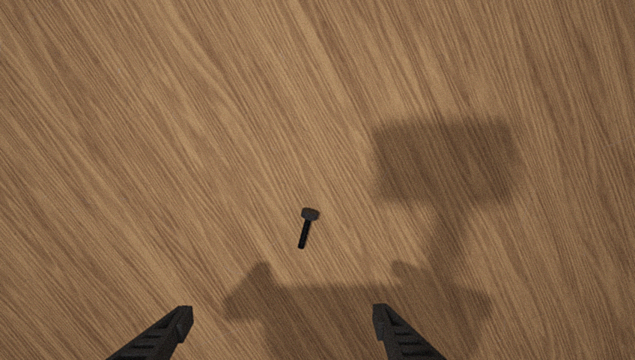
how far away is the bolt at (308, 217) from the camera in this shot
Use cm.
roughly 27.5cm
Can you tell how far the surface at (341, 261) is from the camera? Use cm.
roughly 30.1cm
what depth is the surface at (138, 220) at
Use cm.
roughly 28.9cm
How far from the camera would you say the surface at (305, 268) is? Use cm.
roughly 30.3cm
